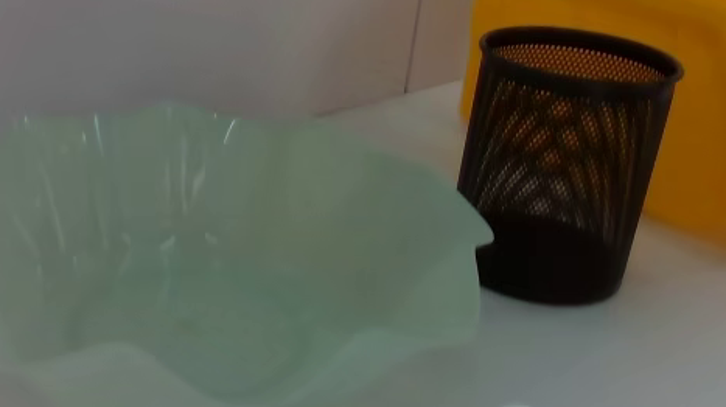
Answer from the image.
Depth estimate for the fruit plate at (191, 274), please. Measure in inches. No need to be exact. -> 16
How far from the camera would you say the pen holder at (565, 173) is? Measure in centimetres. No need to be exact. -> 39
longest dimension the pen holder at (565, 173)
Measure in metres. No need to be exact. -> 0.13
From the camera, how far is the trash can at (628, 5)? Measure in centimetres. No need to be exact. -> 48
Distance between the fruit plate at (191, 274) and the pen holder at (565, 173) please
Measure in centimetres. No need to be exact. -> 16
